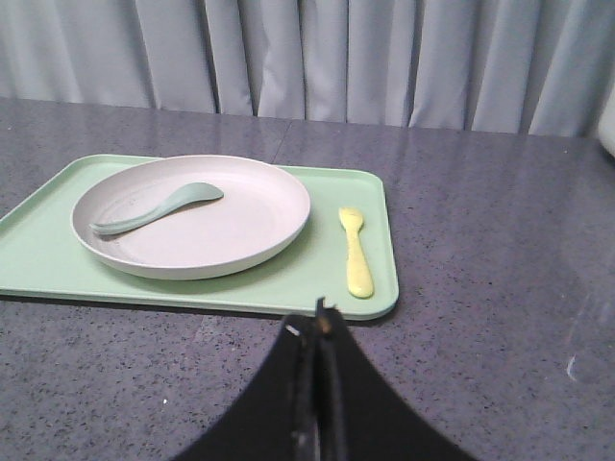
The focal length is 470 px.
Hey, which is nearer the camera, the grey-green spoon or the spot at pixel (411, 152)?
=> The grey-green spoon is in front.
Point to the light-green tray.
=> (38, 250)
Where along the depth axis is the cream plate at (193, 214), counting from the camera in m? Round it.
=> It's about 0.50 m away.
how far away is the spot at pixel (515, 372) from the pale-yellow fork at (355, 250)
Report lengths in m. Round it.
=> Just about 0.17 m.
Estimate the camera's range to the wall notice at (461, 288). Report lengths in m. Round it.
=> I can't see the wall notice here.
